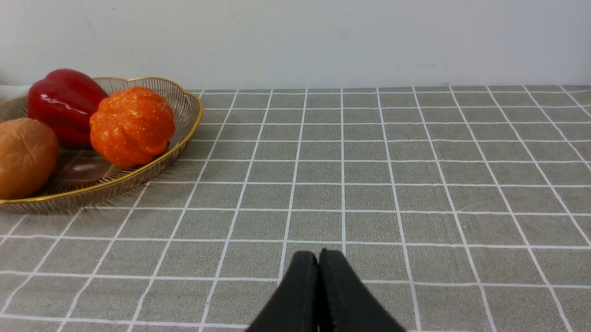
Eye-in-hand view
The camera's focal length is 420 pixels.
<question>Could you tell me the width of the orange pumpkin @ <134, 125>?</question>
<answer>8.0 cm</answer>
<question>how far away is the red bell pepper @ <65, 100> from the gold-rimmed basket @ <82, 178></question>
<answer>8.3 cm</answer>
